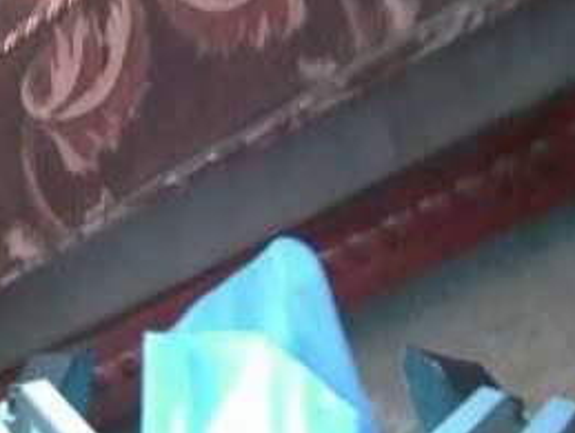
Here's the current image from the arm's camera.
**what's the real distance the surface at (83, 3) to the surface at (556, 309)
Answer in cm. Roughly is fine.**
Measured point to point, the surface at (83, 3) and the surface at (556, 309) are 54 cm apart.

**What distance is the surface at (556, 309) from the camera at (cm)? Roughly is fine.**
The camera is separated from the surface at (556, 309) by 81 cm.

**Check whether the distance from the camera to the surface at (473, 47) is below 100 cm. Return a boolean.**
True

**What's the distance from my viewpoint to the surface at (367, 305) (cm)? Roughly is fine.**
The surface at (367, 305) is at a depth of 95 cm.

